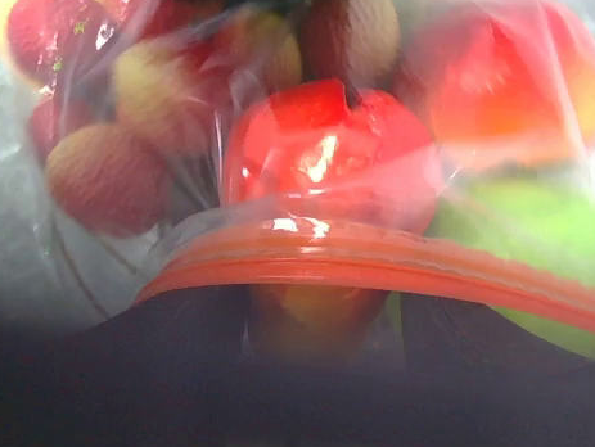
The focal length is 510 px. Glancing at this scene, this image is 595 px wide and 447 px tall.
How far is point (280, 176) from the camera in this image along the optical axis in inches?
4.85

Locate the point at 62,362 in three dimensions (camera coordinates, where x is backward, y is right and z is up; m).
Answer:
(-0.066, -0.029, -0.017)

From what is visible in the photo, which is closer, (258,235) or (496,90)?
(258,235)

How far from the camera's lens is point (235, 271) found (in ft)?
0.360

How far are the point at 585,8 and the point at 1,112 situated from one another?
0.973ft

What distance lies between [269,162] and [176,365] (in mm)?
59

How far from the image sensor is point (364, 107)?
0.133 metres

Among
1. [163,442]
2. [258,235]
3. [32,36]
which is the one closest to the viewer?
[163,442]

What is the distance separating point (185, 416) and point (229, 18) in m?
0.124

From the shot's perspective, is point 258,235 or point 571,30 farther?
point 571,30

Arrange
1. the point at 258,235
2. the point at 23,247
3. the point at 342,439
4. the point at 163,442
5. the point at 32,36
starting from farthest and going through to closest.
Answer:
the point at 23,247 > the point at 342,439 > the point at 32,36 > the point at 258,235 > the point at 163,442

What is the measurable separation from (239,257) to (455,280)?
0.048m

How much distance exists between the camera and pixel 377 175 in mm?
126

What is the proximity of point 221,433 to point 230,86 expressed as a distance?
0.317ft

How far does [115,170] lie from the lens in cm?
16.1

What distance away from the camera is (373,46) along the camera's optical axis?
0.164m

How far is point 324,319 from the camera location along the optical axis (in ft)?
0.400

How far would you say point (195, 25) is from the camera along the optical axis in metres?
0.161

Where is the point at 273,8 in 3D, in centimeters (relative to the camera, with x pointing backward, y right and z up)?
(-16.7, -0.8, 7.3)

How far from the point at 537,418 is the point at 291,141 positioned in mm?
93

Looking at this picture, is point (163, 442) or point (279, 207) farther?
point (279, 207)

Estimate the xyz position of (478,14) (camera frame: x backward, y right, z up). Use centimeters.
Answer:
(-16.9, 6.4, 7.4)

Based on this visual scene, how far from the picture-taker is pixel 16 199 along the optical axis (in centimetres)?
25.8
